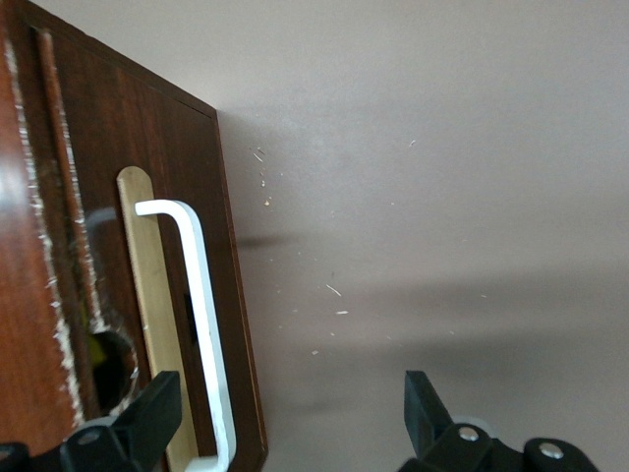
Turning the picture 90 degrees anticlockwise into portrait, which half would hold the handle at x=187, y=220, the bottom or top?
bottom

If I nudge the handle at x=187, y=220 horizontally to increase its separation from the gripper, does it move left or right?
left

